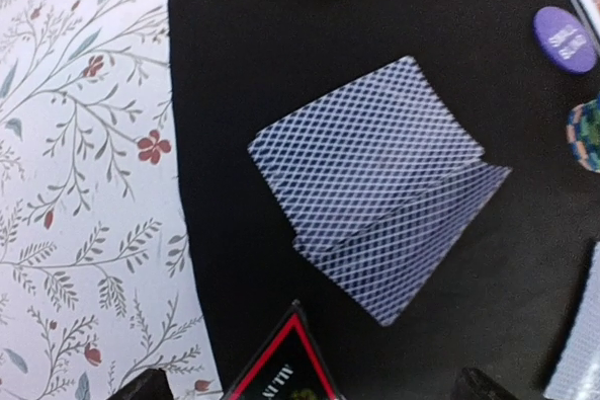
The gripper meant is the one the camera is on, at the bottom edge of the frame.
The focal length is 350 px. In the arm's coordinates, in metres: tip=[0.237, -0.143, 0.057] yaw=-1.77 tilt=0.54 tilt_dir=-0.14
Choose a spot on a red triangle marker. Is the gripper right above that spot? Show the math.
Red triangle marker: at (285, 388)
Going straight down, the gripper lands at: (316, 352)
Error right in the picture ≈ -0.013 m
Error up in the picture ≈ -0.017 m
Picture right, in the arm's axes = (cos(yaw), sin(yaw)) = (cos(-1.77), sin(-1.77)) = (-0.198, -0.980)
Picture up, in the arm's axes = (-sin(yaw), cos(yaw)) = (0.980, -0.198)
Move = error right × picture right + error up × picture up = -0.013 × (-0.198, -0.980) + (-0.017) × (0.980, -0.198) = (-0.014, 0.016) m
Goal = tip + move = (0.237, -0.143) + (-0.014, 0.016) = (0.223, -0.127) m
Distance to move = √((-0.014)² + 0.016²) = 0.021 m
Lined up (within 0.02 m)? 0.021 ≥ 0.02, so no
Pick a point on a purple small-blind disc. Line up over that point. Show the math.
Purple small-blind disc: at (564, 38)
Going straight down, the gripper lands at: (316, 352)
Error right in the picture ≈ 0.150 m
Error up in the picture ≈ 0.164 m
Picture right, in the arm's axes = (cos(yaw), sin(yaw)) = (cos(-1.77), sin(-1.77)) = (-0.198, -0.980)
Picture up, in the arm's axes = (-sin(yaw), cos(yaw)) = (0.980, -0.198)
Move = error right × picture right + error up × picture up = 0.150 × (-0.198, -0.980) + 0.164 × (0.980, -0.198) = (0.131, -0.179) m
Goal = tip + move = (0.237, -0.143) + (0.131, -0.179) = (0.368, -0.322) m
Distance to move = √(0.131² + (-0.179)²) = 0.222 m
Lined up before moving (within 0.02 m)? 0.222 ≥ 0.02, so no
